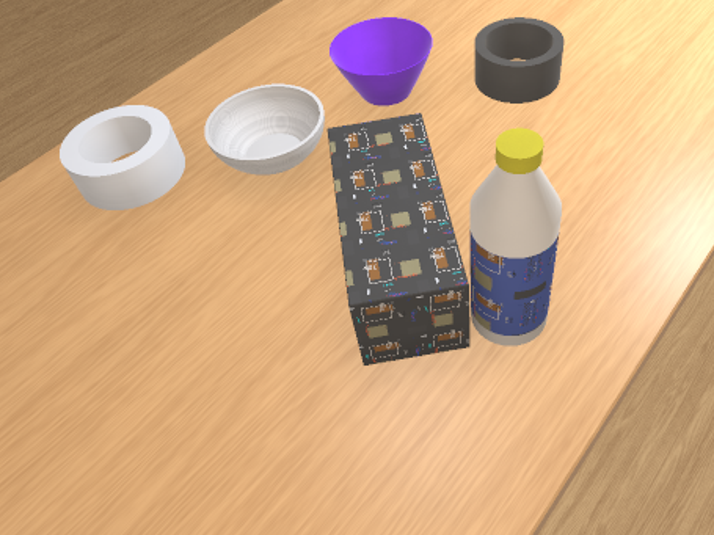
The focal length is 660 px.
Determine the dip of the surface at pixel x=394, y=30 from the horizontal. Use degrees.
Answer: 67
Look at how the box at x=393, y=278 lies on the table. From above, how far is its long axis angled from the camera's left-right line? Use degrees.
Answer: 84
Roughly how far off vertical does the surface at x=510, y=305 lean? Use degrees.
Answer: 0
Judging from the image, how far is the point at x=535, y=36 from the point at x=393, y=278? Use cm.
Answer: 42.4
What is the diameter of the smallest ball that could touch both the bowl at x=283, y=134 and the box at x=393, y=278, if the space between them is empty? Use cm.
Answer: 3.9
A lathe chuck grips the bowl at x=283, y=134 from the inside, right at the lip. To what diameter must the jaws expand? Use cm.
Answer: 11.7
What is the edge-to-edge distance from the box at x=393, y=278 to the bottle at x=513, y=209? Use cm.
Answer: 0.7
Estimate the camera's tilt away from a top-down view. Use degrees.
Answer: 41
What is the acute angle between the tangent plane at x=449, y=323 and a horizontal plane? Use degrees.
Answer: 90
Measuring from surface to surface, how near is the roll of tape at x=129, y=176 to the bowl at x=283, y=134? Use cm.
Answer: 3.7
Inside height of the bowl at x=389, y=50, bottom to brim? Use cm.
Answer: 5.7
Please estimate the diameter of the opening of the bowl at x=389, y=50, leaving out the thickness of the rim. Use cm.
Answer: 11.4
